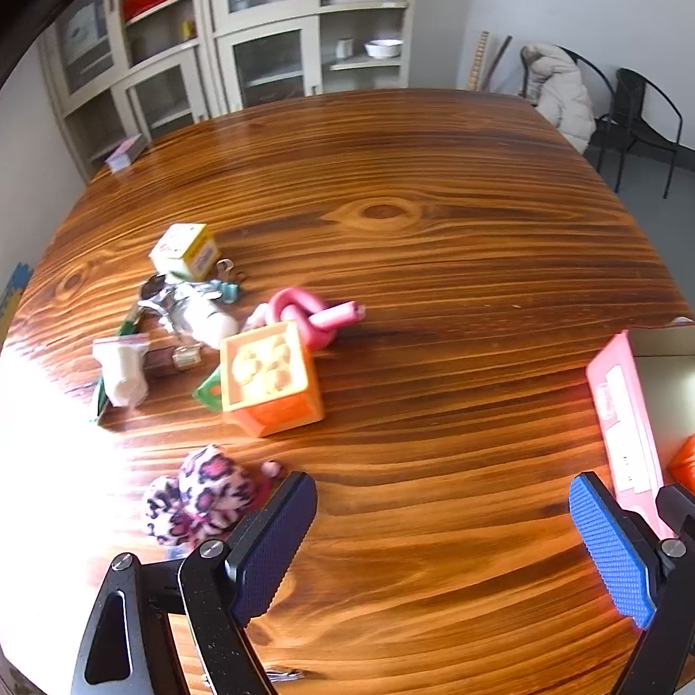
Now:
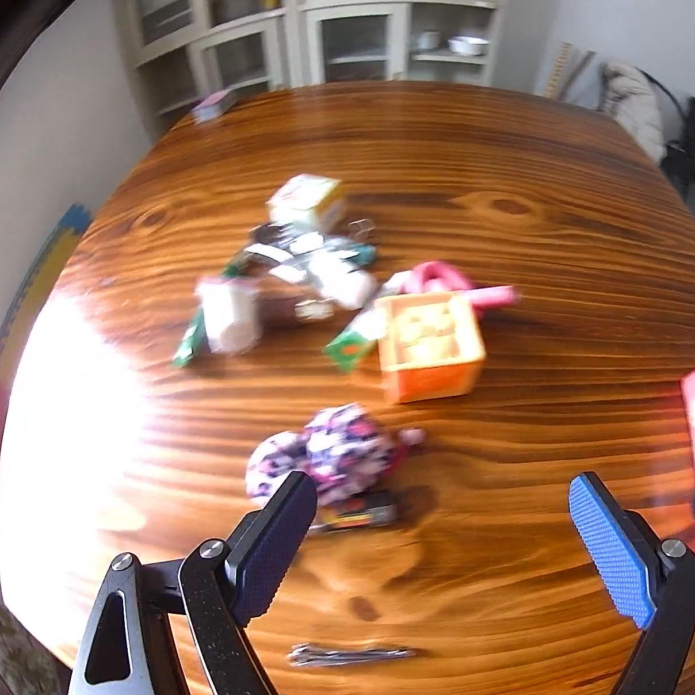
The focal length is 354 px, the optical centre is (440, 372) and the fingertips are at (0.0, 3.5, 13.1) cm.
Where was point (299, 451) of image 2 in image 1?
[171, 493]
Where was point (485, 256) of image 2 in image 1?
[352, 269]
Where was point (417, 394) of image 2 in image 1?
[272, 427]
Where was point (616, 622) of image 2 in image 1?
[518, 644]
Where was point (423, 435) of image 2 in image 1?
[278, 467]
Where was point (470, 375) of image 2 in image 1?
[314, 403]
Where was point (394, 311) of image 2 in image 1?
[231, 352]
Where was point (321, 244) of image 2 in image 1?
[194, 289]
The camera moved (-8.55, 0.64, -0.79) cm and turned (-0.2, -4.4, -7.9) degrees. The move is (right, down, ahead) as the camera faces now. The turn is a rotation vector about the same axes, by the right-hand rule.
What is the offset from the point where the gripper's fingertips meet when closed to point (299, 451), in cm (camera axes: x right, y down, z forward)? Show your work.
Same point in image 1: (171, 493)
Lens distortion: too large to triangulate
Estimated depth ≈ 18.6 cm
Right of the camera ≈ -8.0 cm
Down from the camera ≈ 4.5 cm
From the fingertips = (right, down, depth) − fingertips = (-8.0, 4.5, 18.6) − (0.0, 3.5, 13.1) = (-8.0, 1.0, 5.5) cm
If I closed now, would that point be between the fingertips? no
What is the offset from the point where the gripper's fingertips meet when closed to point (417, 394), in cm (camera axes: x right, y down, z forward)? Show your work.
Same point in image 1: (272, 427)
Lens distortion: too large to triangulate
Estimated depth ≈ 23.2 cm
Right of the camera = (x − centre x) × depth ÷ focal length = (417 − 440) × 23.2 ÷ 354 = -1.5 cm
Down from the camera = (y − centre y) × depth ÷ focal length = (394 − 372) × 23.2 ÷ 354 = 1.4 cm
From the fingertips = (right, down, depth) − fingertips = (-1.5, 1.4, 23.2) − (0.0, 3.5, 13.1) = (-1.5, -2.1, 10.1) cm
If I closed now, would that point be between the fingertips? no
